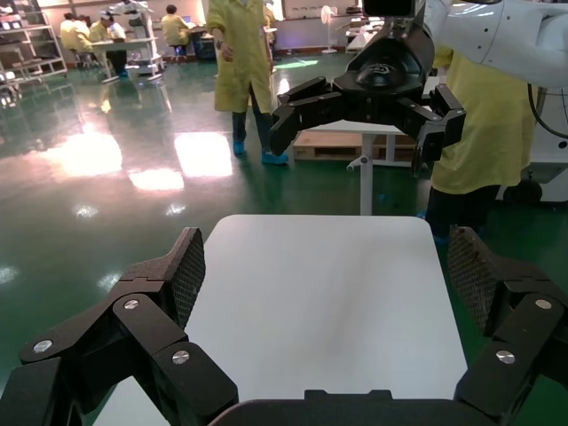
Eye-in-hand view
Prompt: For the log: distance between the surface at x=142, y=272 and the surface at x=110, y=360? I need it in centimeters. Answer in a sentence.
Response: Between the surface at x=142, y=272 and the surface at x=110, y=360, the distance is 3.2 centimeters.

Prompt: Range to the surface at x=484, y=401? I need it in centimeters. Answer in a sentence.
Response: Looking through the camera, the surface at x=484, y=401 is about 7.1 centimeters away.

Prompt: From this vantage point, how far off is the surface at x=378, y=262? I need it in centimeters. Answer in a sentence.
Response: The camera is separated from the surface at x=378, y=262 by 74.9 centimeters.

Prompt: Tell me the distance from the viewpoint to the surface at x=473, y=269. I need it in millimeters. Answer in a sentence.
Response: Looking through the camera, the surface at x=473, y=269 is about 137 millimeters away.

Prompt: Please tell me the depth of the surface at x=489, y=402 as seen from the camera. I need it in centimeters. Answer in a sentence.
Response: The depth of the surface at x=489, y=402 is 7.1 centimeters.

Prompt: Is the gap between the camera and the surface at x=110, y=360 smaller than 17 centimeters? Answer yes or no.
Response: Yes

